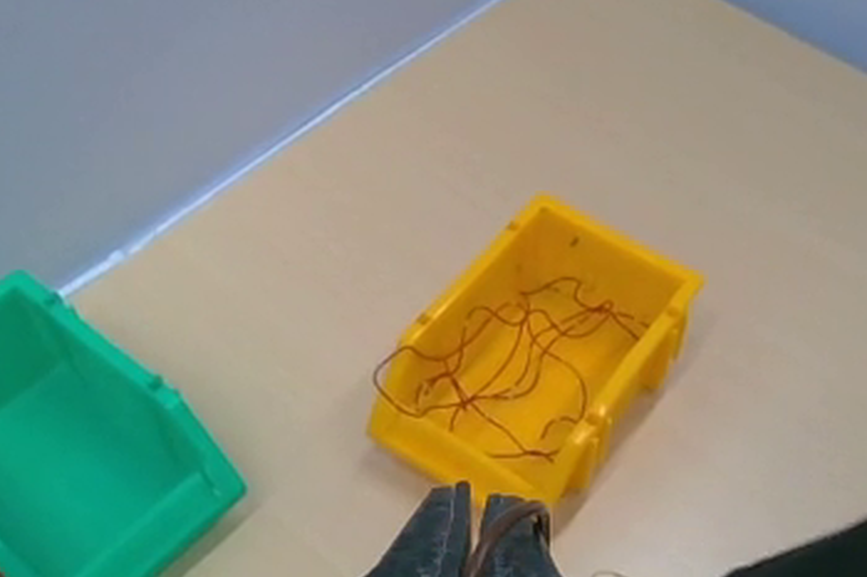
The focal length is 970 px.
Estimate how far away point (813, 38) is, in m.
0.85
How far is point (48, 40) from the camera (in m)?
0.53
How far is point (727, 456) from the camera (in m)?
0.60
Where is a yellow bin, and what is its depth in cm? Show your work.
Position in the image: (506, 387)
Opposite edges: (445, 291), (618, 416)
Size in the image = sqrt((618 - 445)**2 + (416 - 291)**2) = 213 px
Physical size ~ 12.3 cm
Distance from the camera = focal length * physical size / size in the image = 970 * 12.3 / 213 = 56.0 cm
